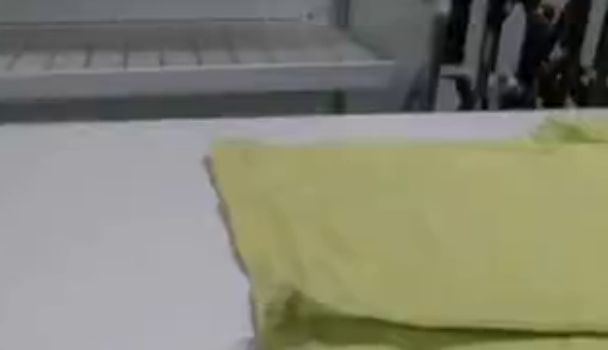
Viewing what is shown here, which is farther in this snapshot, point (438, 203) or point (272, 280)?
point (438, 203)

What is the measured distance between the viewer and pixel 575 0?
1221mm

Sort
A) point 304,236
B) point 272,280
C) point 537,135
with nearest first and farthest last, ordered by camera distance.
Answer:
point 272,280, point 304,236, point 537,135

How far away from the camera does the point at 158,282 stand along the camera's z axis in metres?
0.308

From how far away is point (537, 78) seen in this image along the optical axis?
1144mm

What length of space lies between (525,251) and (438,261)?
5.1 centimetres

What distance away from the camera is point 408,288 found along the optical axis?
31.0cm

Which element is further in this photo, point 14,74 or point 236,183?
point 14,74

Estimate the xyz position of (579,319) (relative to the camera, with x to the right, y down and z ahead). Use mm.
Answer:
(123, 65, 290)

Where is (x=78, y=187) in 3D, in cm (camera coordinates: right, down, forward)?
(-14.6, 0.8, 40.7)

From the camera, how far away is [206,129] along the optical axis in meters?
0.519

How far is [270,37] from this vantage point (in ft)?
3.979

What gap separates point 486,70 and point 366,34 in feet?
0.731

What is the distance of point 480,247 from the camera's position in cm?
35.2

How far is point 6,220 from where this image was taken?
360 millimetres

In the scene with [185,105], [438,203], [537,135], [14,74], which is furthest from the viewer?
[185,105]

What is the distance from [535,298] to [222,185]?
0.646 ft

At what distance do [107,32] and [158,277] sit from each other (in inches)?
38.37

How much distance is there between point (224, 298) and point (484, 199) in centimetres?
19.1

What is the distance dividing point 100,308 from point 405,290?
0.144m

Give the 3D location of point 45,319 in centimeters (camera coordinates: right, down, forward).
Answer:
(-11.6, 6.5, 27.5)

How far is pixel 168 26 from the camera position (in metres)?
1.262

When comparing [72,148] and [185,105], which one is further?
[185,105]
